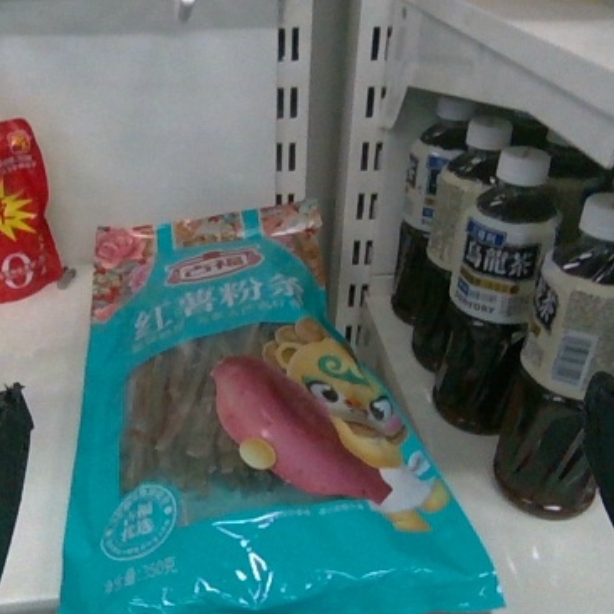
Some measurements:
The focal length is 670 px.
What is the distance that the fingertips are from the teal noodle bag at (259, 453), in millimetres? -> about 259 millimetres
